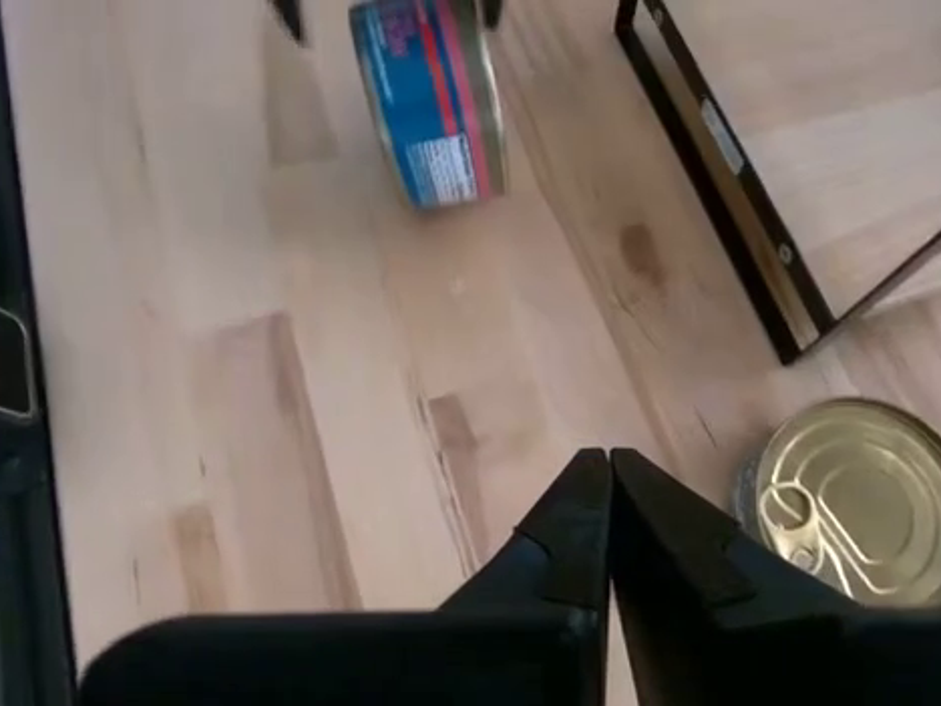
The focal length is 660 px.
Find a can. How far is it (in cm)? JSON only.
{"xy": [417, 37], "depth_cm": 23.1}
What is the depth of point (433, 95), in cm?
23.4
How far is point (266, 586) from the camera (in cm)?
23.5
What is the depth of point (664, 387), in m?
0.28
